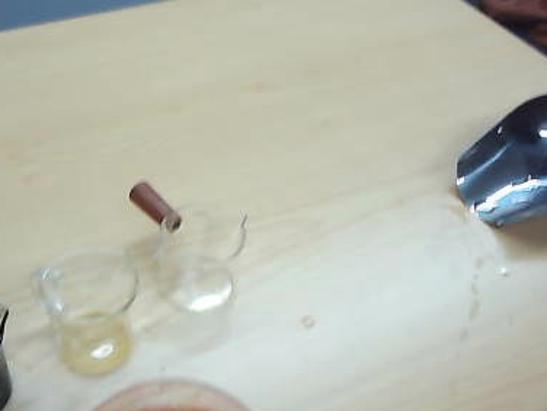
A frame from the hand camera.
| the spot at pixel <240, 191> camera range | 57 cm |
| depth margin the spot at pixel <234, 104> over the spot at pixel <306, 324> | 19 cm |
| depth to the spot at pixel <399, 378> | 45 cm |
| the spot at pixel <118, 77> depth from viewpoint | 67 cm |
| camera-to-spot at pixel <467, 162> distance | 60 cm |
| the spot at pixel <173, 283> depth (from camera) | 48 cm |
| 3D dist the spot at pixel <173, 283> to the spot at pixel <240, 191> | 12 cm |
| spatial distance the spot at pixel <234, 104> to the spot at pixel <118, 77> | 12 cm |
